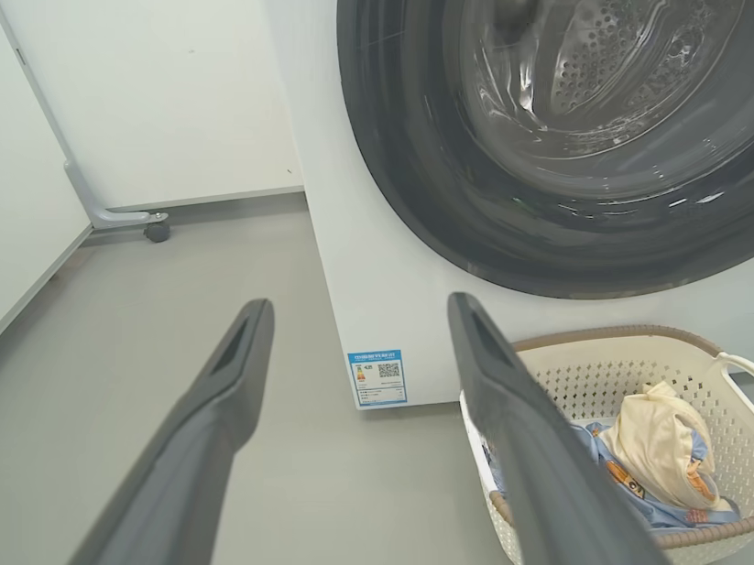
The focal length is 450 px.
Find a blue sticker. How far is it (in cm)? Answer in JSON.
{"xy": [377, 366], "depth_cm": 55.6}
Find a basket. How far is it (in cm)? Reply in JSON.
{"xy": [593, 364], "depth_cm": 53.0}
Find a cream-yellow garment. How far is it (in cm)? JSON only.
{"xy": [650, 435], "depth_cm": 44.8}
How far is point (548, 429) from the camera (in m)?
0.073
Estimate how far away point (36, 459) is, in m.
0.631
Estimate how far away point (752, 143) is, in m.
0.389
